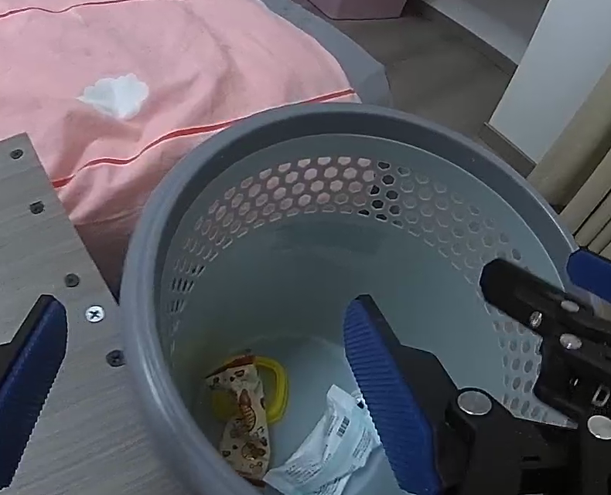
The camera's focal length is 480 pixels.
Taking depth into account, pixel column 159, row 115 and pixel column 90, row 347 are 283 mm apart.
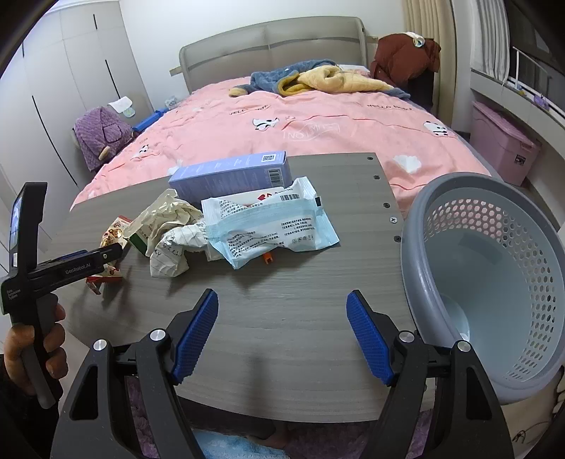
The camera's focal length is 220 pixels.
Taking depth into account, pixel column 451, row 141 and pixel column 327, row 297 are 633 mm apart.
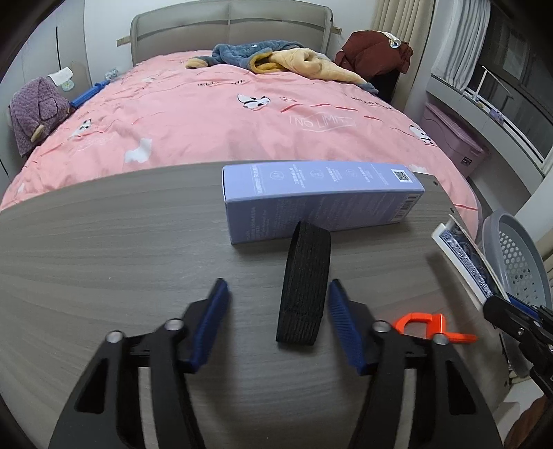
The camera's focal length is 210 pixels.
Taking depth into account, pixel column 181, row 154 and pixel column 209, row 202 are 189 mm apart.
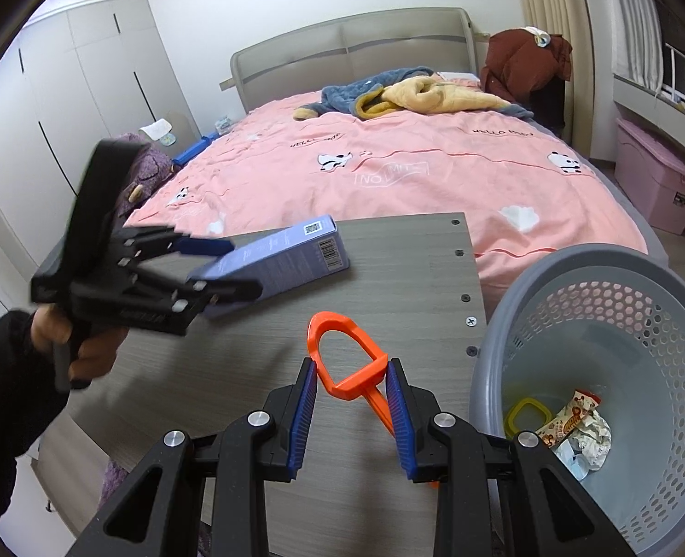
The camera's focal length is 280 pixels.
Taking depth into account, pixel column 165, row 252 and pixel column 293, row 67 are 2220 mm apart.
